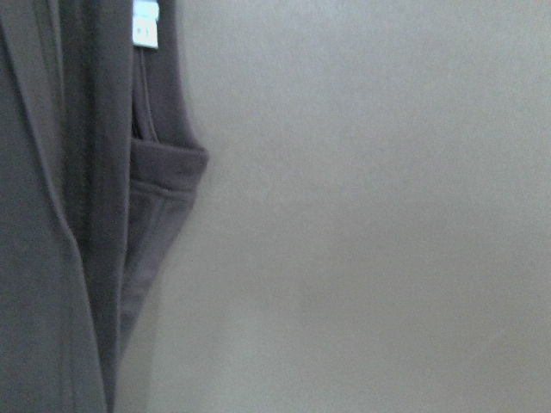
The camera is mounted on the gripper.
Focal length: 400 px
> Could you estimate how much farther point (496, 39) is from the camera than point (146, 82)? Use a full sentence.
The depth offset of point (496, 39) relative to point (146, 82) is 2.9 centimeters.
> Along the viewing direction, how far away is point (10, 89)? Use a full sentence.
Seen from the camera, point (10, 89) lies at a depth of 16.0 centimeters.
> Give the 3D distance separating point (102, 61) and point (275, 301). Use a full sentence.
The segment joining point (102, 61) and point (275, 301) has a length of 12.9 centimeters.
